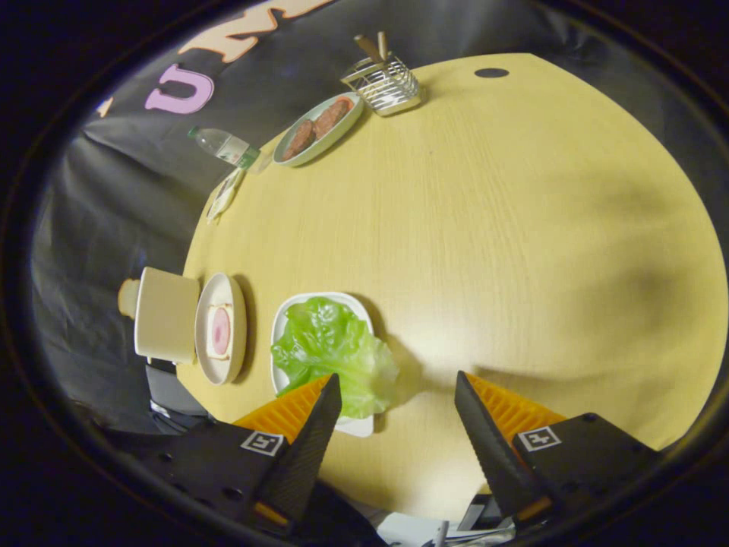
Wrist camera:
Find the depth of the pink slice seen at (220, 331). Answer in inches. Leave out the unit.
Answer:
14.9
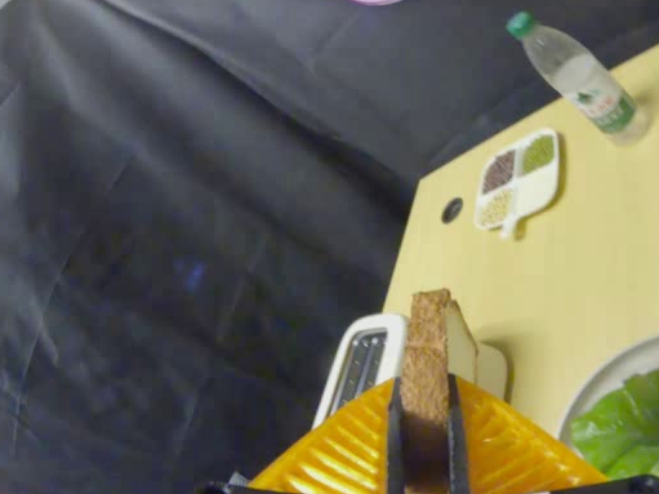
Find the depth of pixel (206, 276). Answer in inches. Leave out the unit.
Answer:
35.0
